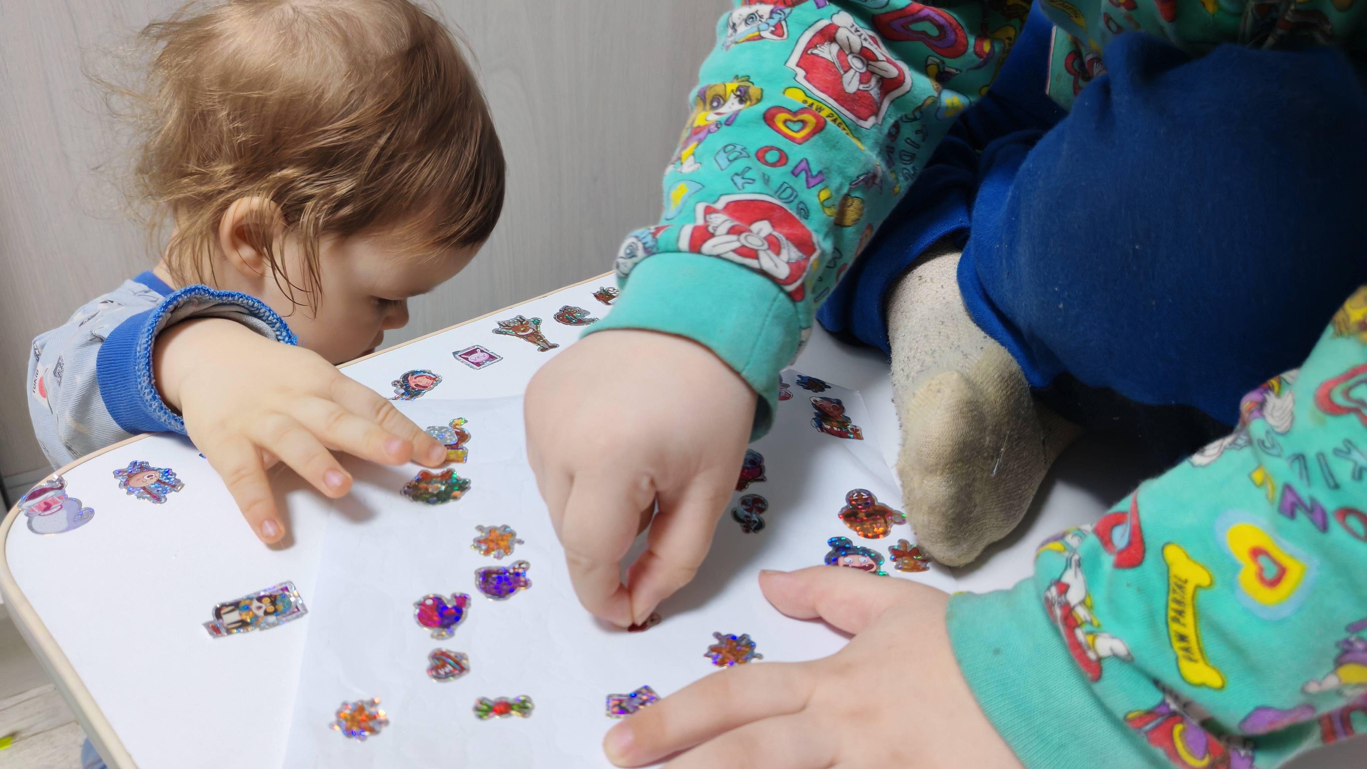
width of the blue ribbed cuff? 0.058 m
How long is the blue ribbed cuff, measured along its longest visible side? 0.082 m
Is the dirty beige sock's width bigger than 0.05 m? Yes
